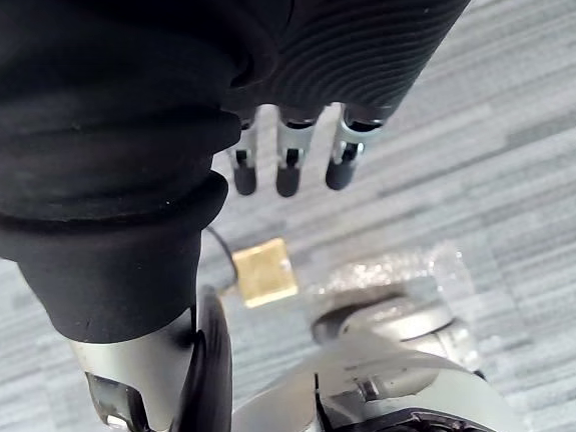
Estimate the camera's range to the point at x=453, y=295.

about 542 millimeters

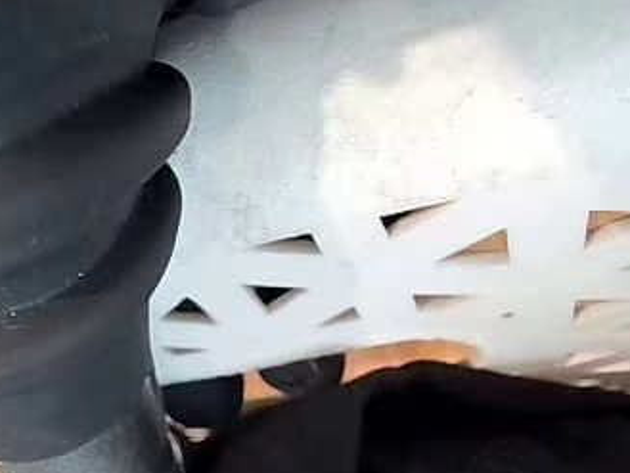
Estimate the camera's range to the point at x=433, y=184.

about 76 millimeters

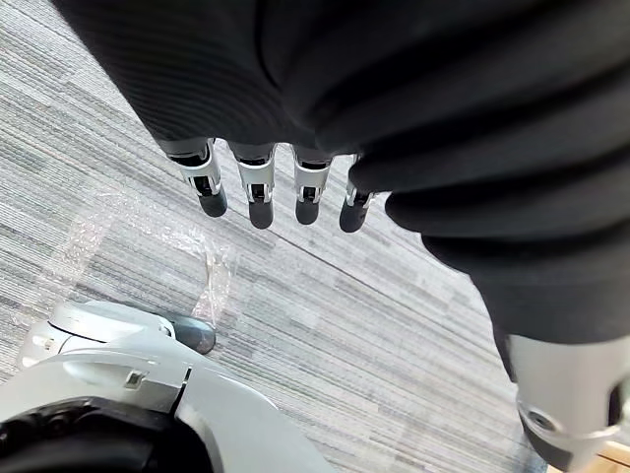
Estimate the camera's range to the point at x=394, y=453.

about 692 millimeters

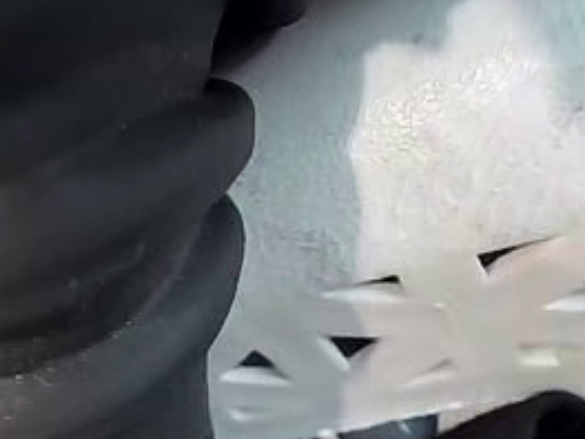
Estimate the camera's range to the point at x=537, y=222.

about 74 millimeters

